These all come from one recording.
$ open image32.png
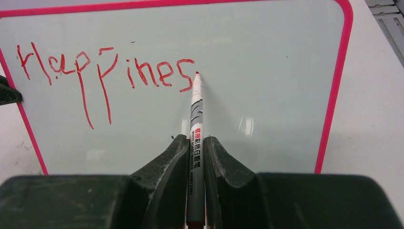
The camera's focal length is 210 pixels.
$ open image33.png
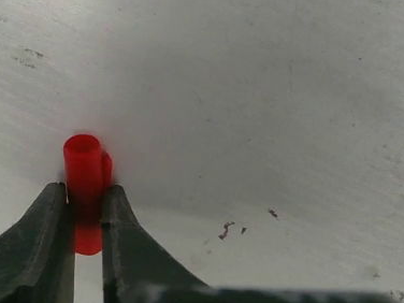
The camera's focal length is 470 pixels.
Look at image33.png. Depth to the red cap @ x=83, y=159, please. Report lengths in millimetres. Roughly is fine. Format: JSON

{"value_mm": 130}

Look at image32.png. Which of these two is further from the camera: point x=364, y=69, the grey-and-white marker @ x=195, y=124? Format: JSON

{"value": "point x=364, y=69"}

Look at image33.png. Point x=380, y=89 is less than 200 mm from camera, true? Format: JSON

{"value": true}

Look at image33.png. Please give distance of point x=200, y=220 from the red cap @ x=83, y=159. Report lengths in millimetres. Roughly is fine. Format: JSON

{"value_mm": 45}

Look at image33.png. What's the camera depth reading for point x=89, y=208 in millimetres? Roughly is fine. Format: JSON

{"value_mm": 141}

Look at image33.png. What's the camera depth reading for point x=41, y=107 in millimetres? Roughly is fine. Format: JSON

{"value_mm": 130}

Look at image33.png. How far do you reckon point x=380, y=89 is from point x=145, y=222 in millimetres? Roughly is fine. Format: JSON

{"value_mm": 79}

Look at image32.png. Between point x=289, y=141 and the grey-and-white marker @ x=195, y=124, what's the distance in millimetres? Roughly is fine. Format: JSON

{"value_mm": 111}

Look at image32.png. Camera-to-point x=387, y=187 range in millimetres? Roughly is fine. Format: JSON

{"value_mm": 292}

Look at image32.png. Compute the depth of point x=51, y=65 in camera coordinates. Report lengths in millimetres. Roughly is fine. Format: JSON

{"value_mm": 217}

